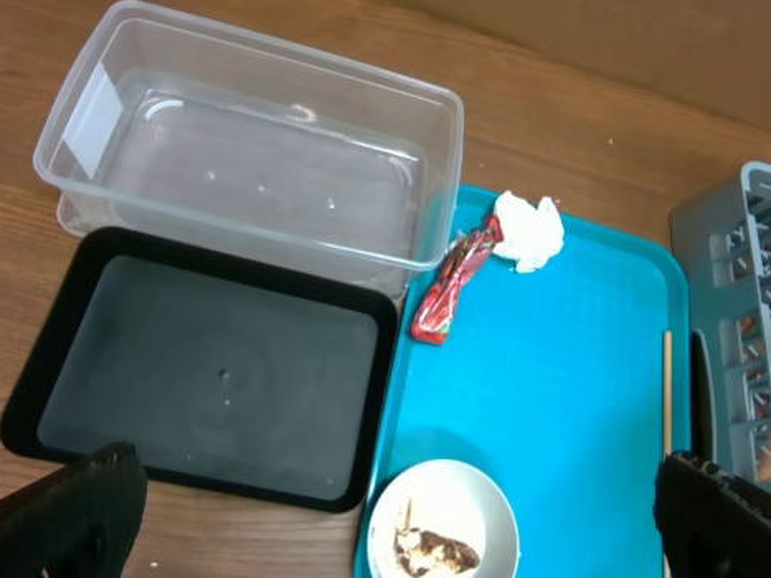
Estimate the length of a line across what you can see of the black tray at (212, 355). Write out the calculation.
Real size ≈ 27.1 cm
Opposite edges: (40, 335), (380, 402)
Size in the image = √((380 - 40)² + (402 - 335)²) = 347 px
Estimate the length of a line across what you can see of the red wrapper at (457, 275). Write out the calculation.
Real size ≈ 14.1 cm
Opposite edges: (421, 340), (492, 215)
Size in the image = √((492 - 421)² + (340 - 215)²) = 144 px
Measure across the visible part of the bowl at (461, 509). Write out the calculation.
Real size ≈ 11.4 cm
Opposite edges: (372, 518), (514, 518)
Size in the image = 514 - 372 = 142 px
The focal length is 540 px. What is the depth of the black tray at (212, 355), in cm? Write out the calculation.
Depth = focal length × real size / size in the image = 540 × 27.1 / 347 = 42.2 cm
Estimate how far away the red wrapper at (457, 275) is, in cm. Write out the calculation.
Depth = focal length × real size / size in the image = 540 × 14.1 / 144 = 52.9 cm
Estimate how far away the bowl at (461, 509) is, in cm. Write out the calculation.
Depth = focal length × real size / size in the image = 540 × 11.4 / 142 = 43.4 cm
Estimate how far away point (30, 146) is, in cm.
48.6
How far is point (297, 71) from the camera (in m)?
0.49
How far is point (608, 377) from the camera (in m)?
0.54
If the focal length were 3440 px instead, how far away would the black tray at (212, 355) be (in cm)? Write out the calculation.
Depth = focal length × real size / size in the image = 3440 × 27.1 / 347 = 268.7 cm
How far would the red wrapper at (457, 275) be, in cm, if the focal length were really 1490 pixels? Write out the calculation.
Depth = focal length × real size / size in the image = 1490 × 14.1 / 144 = 145.9 cm
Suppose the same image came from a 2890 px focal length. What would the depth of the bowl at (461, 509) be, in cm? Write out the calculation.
Depth = focal length × real size / size in the image = 2890 × 11.4 / 142 = 232.0 cm
